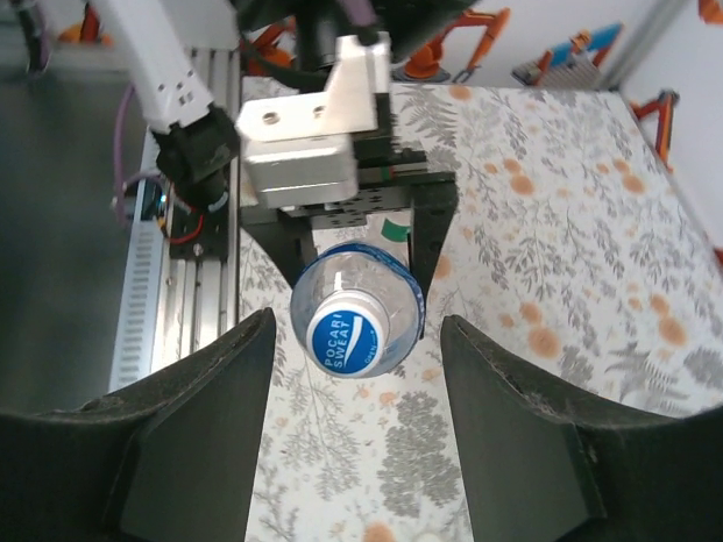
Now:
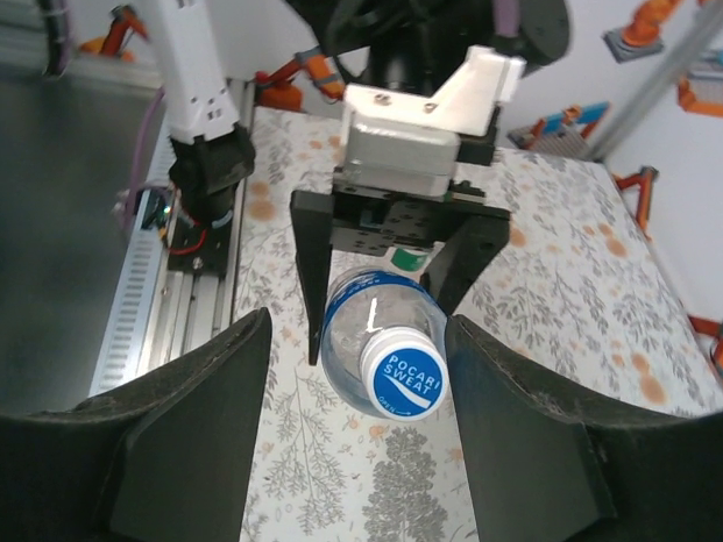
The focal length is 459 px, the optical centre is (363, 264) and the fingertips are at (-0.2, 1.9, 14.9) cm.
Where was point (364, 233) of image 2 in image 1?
[332, 215]
